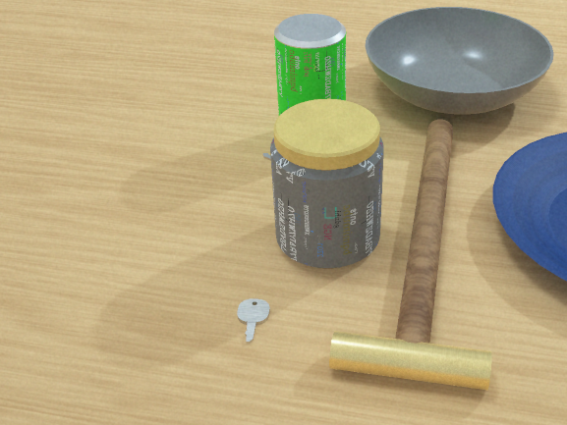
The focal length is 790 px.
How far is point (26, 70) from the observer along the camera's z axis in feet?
3.054

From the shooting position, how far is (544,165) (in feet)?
2.354

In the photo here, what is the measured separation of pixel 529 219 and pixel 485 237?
4.0cm

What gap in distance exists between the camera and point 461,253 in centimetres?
65.0

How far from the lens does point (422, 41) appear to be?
2.955 feet

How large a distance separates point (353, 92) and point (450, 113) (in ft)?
0.397

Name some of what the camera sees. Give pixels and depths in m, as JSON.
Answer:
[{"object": "hammer", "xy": [419, 296], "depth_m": 0.578}, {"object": "jar", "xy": [327, 183], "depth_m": 0.582}, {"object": "key", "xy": [253, 315], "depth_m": 0.602}]

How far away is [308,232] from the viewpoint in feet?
2.021

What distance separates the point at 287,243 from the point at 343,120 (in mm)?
111

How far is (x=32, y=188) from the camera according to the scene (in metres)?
0.748

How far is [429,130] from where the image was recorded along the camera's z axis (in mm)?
762

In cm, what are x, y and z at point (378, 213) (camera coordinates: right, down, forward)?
(7.7, 0.1, 63.4)

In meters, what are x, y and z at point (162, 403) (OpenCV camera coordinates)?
(-0.083, 0.131, 0.546)

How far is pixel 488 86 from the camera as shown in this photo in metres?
0.854
